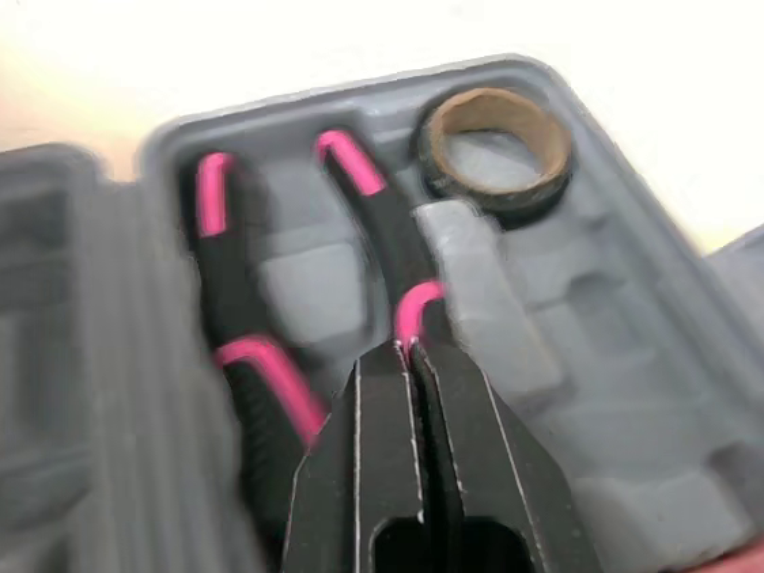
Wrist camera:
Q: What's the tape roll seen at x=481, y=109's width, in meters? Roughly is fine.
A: About 0.04m.
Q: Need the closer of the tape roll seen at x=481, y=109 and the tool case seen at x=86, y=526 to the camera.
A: the tool case
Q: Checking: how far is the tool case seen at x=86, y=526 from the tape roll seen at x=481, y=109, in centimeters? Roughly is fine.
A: It's about 14cm.
